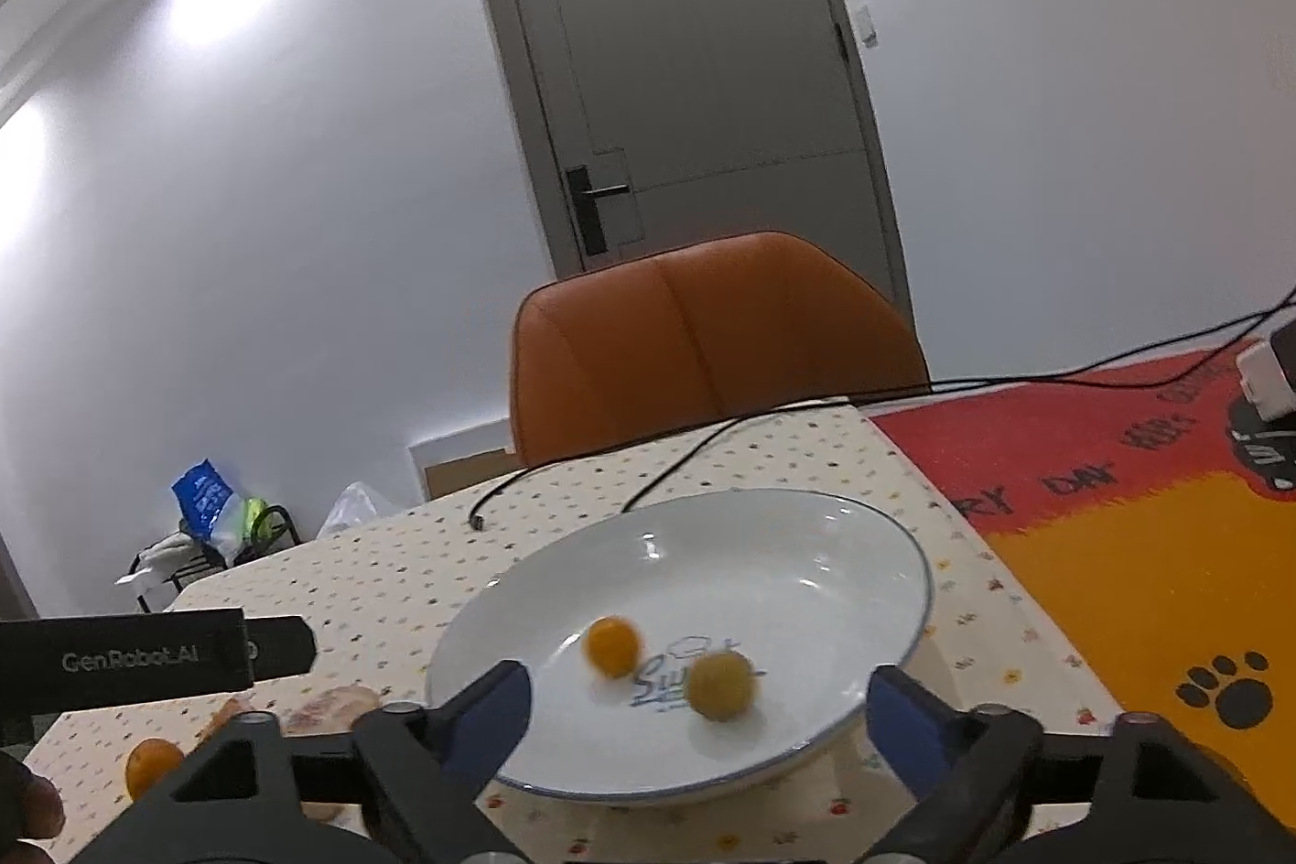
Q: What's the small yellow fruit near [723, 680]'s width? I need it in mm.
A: 26 mm
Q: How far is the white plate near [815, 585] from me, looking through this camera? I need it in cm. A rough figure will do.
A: 30 cm
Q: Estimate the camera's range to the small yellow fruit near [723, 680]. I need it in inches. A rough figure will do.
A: 10 in
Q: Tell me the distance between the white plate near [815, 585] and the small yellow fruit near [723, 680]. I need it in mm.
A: 79 mm
